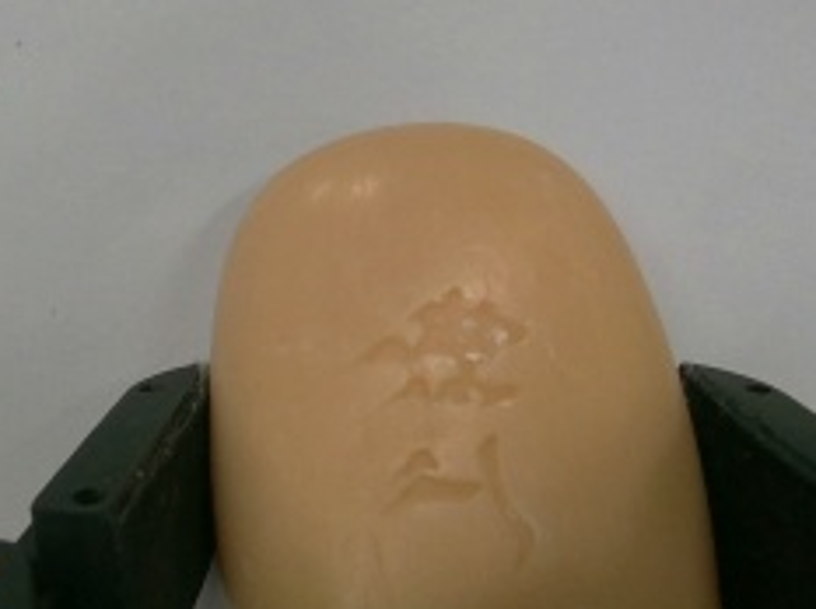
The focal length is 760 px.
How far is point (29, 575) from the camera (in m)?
0.065
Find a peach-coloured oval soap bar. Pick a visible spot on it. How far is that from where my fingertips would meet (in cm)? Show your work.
Where the fingertips would meet: pixel (429, 425), depth: about 11.4 cm
Peach-coloured oval soap bar: pixel (471, 561), depth: about 7.2 cm
Forward = object depth - fingertip depth = 7.2 - 11.4 = -4.2 cm
Right of the fingertips: about 0.0 cm
Down from the fingertips: about 1.0 cm
Distance = sqrt(forward^2 + right^2 + down^2) = sqrt((-4.2)^2 + 0.0^2 + 1.0^2) = 4.3 cm
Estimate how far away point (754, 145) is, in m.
0.125
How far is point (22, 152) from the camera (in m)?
0.126
